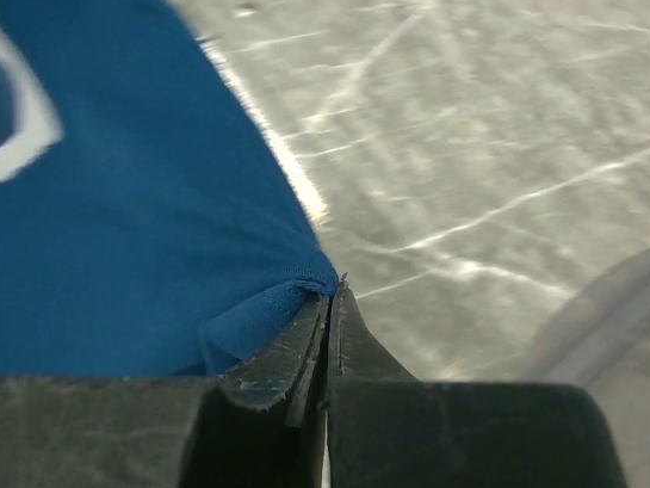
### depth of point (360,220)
Somewhere near 30.6cm.

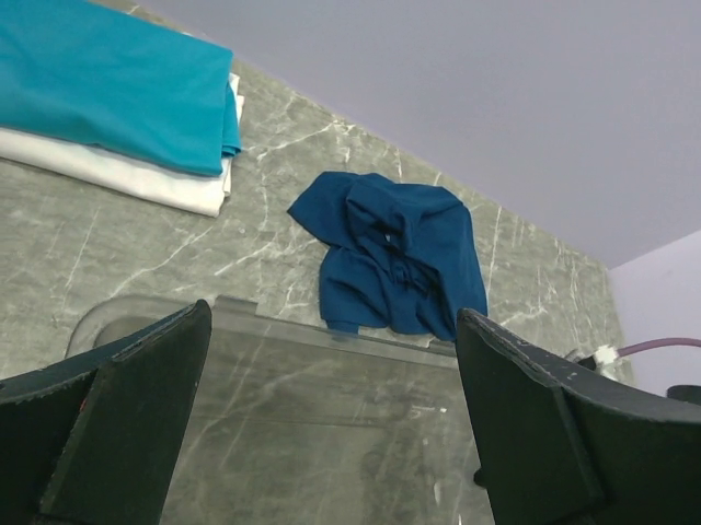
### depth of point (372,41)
Somewhere near 57.7cm.

